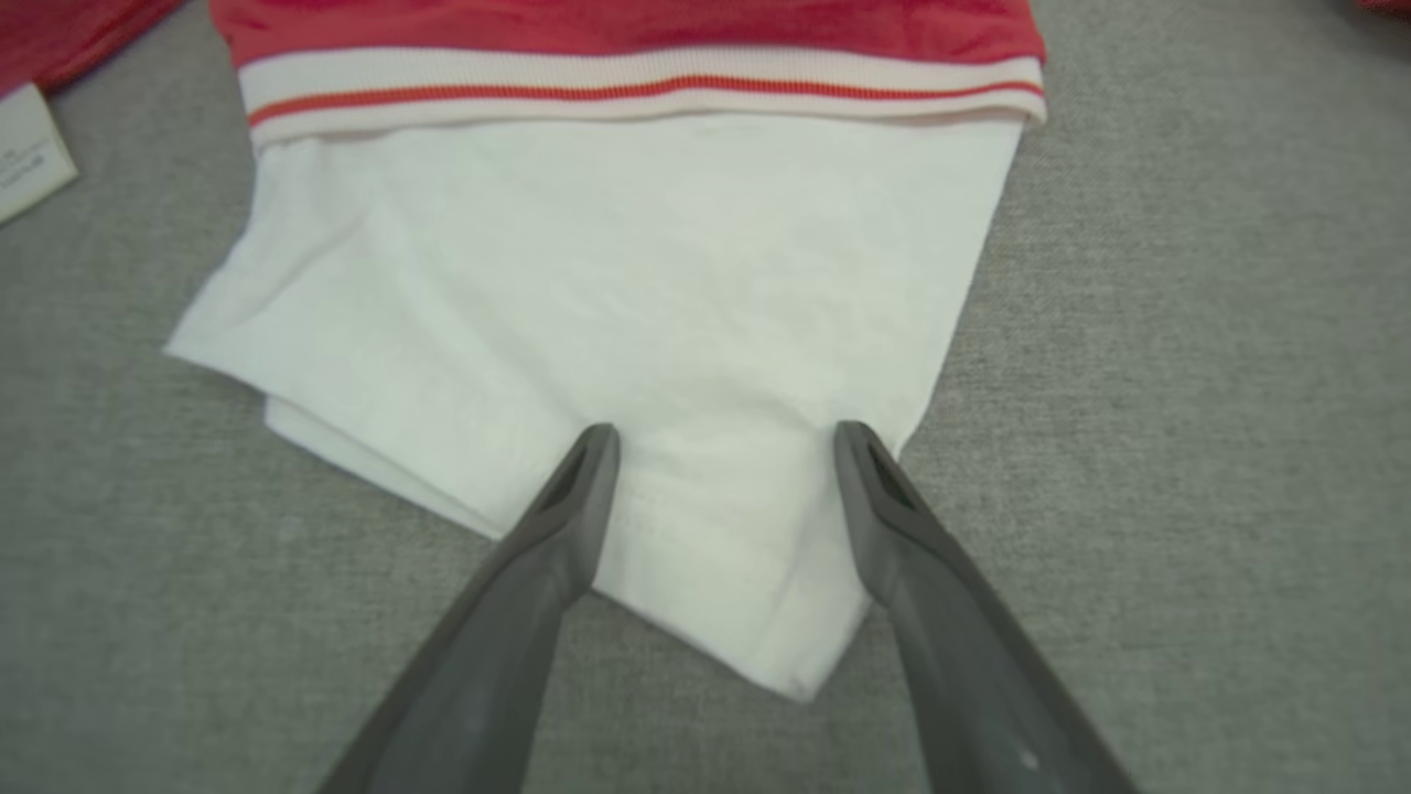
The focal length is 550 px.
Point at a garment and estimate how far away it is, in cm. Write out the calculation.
Pixel: (516, 277)
Opposite edges: (207, 284), (934, 378)
Apparent size = sqrt((934 - 207)**2 + (378 - 284)**2) = 733 px
True size ~ 13.4 cm
Depth = focal length * true size / apparent size = 550 * 13.4 / 733 = 10.1 cm
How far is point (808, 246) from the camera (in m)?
0.105
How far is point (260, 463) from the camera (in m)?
0.095
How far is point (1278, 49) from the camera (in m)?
0.131
